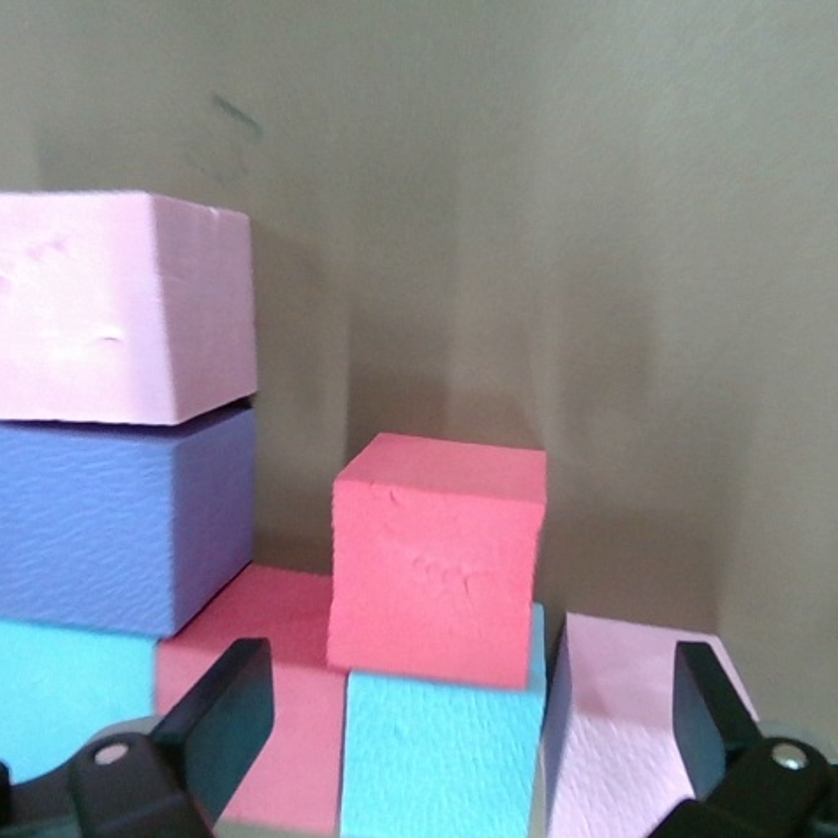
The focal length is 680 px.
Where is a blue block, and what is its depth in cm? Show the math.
Location: (437, 763)
Edge pixels: (347, 720), (541, 720)
Size in pixels = 541 - 347 = 194 px
Physical size ≈ 5.8 cm
Distance = focal length * physical size / size in pixels = 680 * 5.8 / 194 = 20.3 cm
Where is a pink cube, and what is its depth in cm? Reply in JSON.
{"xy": [289, 793], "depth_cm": 21.0}
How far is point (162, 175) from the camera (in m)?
0.233
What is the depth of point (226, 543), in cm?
23.5
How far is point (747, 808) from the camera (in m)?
0.089
